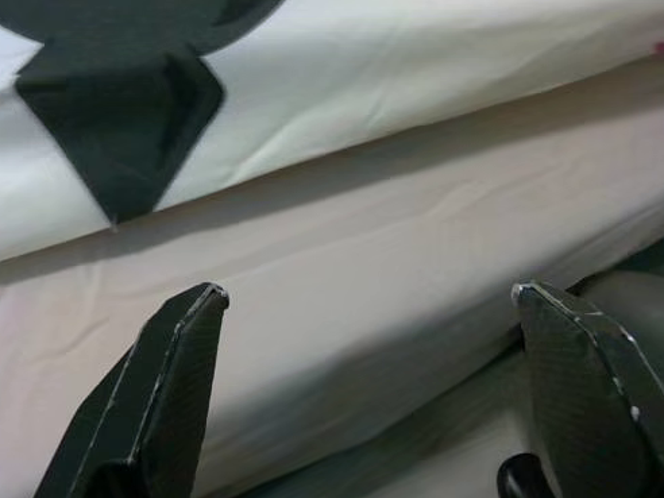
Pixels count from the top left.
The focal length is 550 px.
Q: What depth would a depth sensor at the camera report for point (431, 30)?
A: 244 millimeters
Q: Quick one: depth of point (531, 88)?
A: 285 millimeters
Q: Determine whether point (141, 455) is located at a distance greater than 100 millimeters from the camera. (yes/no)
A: no
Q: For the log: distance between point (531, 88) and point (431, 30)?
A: 73 millimeters
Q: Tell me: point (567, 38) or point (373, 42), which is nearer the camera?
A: point (373, 42)
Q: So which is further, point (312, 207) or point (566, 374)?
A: point (312, 207)
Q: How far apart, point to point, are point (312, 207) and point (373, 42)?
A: 74 millimeters
